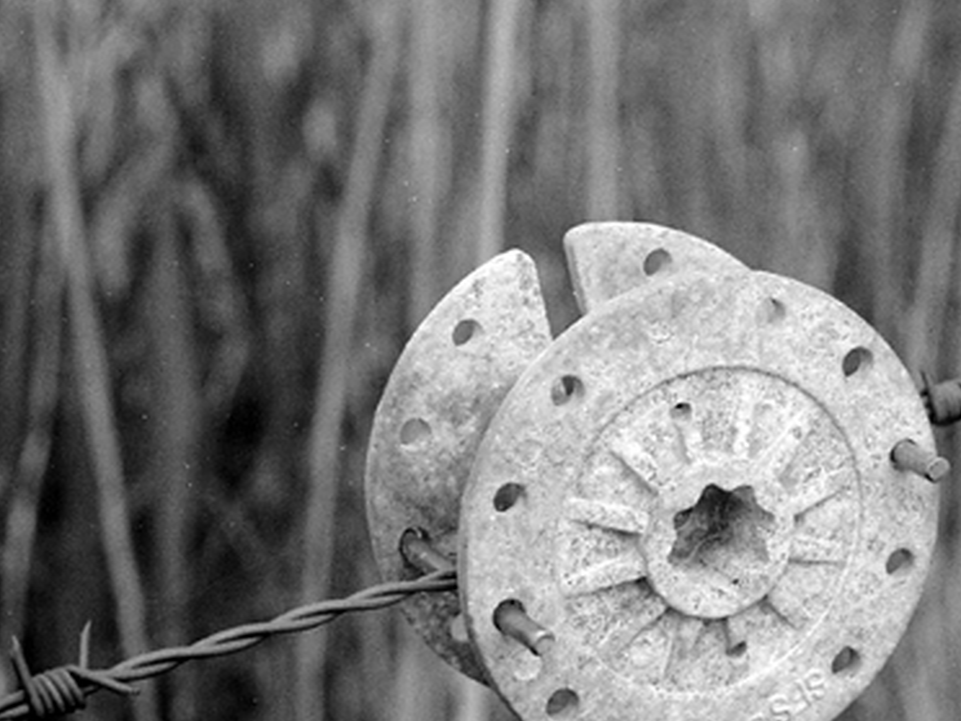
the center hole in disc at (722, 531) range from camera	43.2 cm
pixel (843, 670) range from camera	44.2 cm
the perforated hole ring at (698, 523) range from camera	43.3 cm
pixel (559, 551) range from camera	41.8 cm
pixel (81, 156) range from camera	56.2 cm
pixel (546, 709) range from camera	42.1 cm
